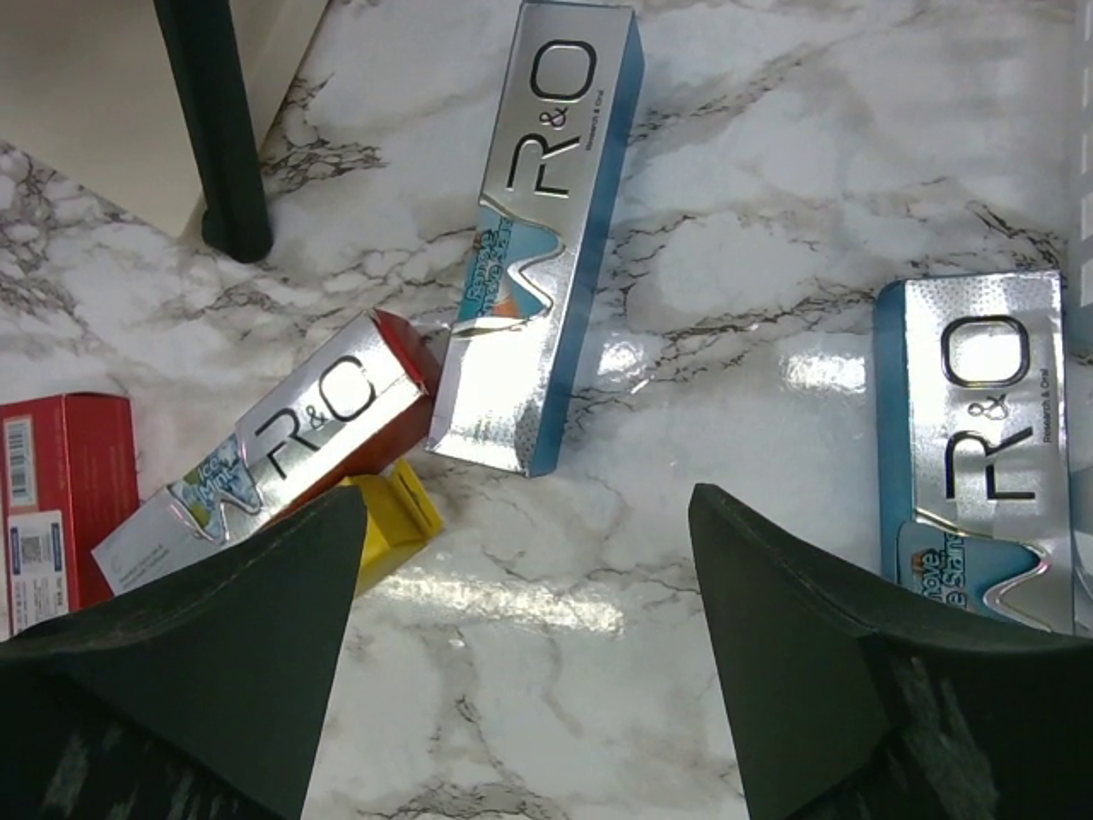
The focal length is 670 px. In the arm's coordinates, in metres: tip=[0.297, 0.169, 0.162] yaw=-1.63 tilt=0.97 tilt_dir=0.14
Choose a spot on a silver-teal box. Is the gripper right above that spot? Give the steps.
Silver-teal box: pixel (574, 60)
Where the gripper would land: (633, 480)
Error right in the image ≈ -0.012 m
Error up in the image ≈ 0.164 m
Image right, in the arm's axes = (cos(yaw), sin(yaw)) = (cos(-1.63), sin(-1.63)) = (-0.059, -0.998)
Image up, in the arm's axes = (-sin(yaw), cos(yaw)) = (0.998, -0.059)
Move = error right · image right + error up · image up = -0.012 · (-0.059, -0.998) + 0.164 · (0.998, -0.059) = (0.164, 0.002) m
Target = tip + move = (0.297, 0.169) + (0.164, 0.002) = (0.461, 0.171) m
Length of the move = √(0.164² + 0.002²) = 0.164 m
Lined up (within 0.02 m)? 0.164 ≥ 0.02, so no
